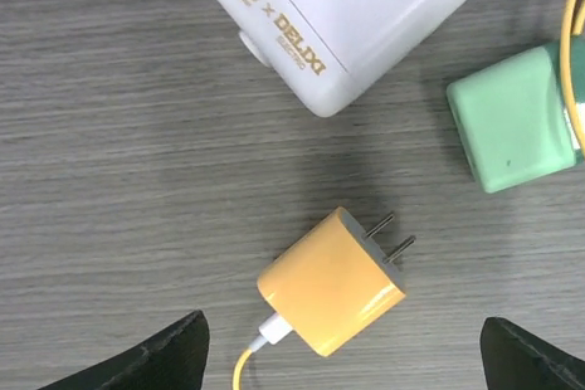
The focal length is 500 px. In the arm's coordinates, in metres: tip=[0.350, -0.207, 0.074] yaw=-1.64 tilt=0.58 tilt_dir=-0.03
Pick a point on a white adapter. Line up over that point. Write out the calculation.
White adapter: pixel (330, 24)
Where the gripper would land: (353, 286)
Offset right in the image ≈ -0.005 m
Offset up in the image ≈ 0.084 m
Image right, in the arm's axes = (cos(yaw), sin(yaw)) = (cos(-1.64), sin(-1.64)) = (-0.069, -0.998)
Image up, in the arm's axes = (-sin(yaw), cos(yaw)) = (0.998, -0.069)
Move = offset right * image right + offset up * image up = -0.005 * (-0.069, -0.998) + 0.084 * (0.998, -0.069) = (0.084, -0.001) m
New position = tip + move = (0.350, -0.207) + (0.084, -0.001) = (0.434, -0.208) m
Distance to move = sqrt(0.084^2 + (-0.001)^2) = 0.084 m
Lined up already (within 0.02 m)? 0.084 >= 0.02, so no
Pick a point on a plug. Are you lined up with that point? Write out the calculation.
Plug: pixel (332, 283)
Where the gripper would land: (353, 286)
Offset right in the image ≈ -0.008 m
Offset up in the image ≈ 0.000 m
Image right, in the arm's axes = (cos(yaw), sin(yaw)) = (cos(-1.64), sin(-1.64)) = (-0.069, -0.998)
Image up, in the arm's axes = (-sin(yaw), cos(yaw)) = (0.998, -0.069)
Move = offset right * image right + offset up * image up = -0.008 * (-0.069, -0.998) + 0.000 * (0.998, -0.069) = (0.001, 0.008) m
New position = tip + move = (0.350, -0.207) + (0.001, 0.008) = (0.351, -0.199) m
Distance to move = sqrt(0.001^2 + 0.008^2) = 0.008 m
Lined up (within 0.02 m)? 0.008 < 0.02, so yes
